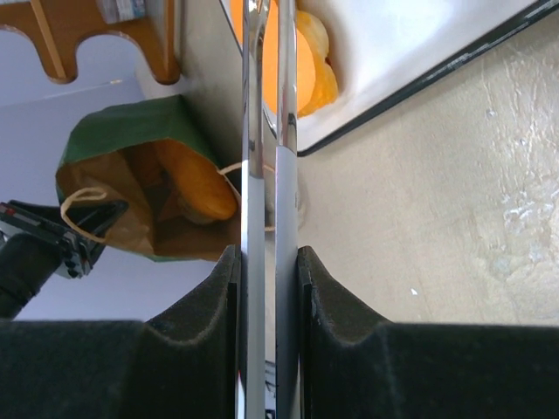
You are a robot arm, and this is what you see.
I need to know: is the spot at [79, 109] nearer the camera than the spot at [144, 44] is?
Answer:
no
Tell me: the spot at [391, 256] or the spot at [431, 123], which is nearer the camera?
Answer:
the spot at [431, 123]
how far is it the spot at [144, 44] to the spot at [391, 256]
Answer in inches.
Answer:
18.5 inches
If I'm looking through this camera, how far away is the spot at [339, 44], in inches?
Answer:
9.6 inches
The spot at [548, 204]: more than 20 inches from the lens or not?
Answer:
no
If I'm looking through this camera, how far away is the spot at [481, 178], in inches?
Answer:
7.6 inches
